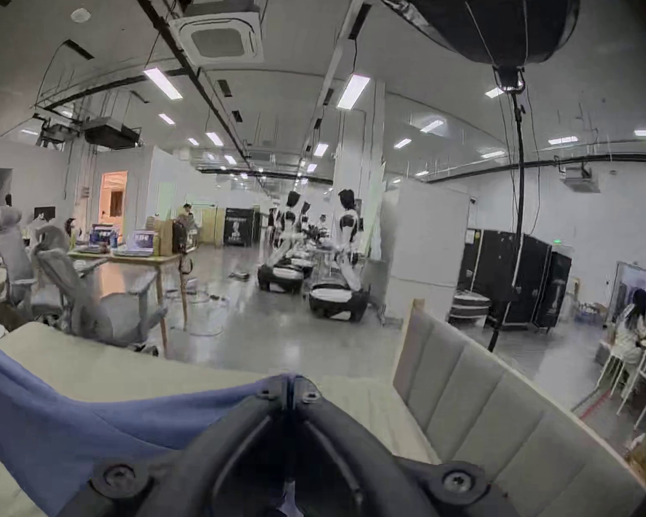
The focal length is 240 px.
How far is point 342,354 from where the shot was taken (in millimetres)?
2040

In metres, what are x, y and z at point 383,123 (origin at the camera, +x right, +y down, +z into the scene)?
(1.575, -3.397, 5.388)

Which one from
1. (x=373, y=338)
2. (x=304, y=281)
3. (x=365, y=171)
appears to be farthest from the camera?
(x=365, y=171)

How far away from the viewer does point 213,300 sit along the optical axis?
283.7 centimetres

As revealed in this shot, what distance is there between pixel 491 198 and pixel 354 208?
18.889 ft

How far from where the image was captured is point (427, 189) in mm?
2715

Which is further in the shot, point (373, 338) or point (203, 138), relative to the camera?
point (203, 138)

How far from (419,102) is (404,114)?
2.050 ft

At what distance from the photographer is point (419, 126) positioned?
19.809ft

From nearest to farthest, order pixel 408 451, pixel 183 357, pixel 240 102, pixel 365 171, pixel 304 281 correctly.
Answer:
pixel 408 451 < pixel 183 357 < pixel 304 281 < pixel 365 171 < pixel 240 102

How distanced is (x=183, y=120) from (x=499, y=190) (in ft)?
31.21

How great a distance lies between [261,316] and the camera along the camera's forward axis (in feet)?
8.56

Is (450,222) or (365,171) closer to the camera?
(450,222)

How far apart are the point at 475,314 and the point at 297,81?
6.53m

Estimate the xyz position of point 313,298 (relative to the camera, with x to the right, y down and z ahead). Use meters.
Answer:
(-0.108, 0.467, 2.794)

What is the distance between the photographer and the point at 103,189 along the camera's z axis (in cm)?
494.9

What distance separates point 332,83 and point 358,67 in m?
0.88

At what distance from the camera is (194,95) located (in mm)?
4771

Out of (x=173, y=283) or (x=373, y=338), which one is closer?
(x=373, y=338)

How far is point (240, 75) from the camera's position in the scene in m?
4.95

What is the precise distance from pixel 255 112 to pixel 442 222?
6.97 metres

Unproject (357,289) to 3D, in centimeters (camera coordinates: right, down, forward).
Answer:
(41.9, 37.5, 287.4)

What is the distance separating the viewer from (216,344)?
182.8 cm
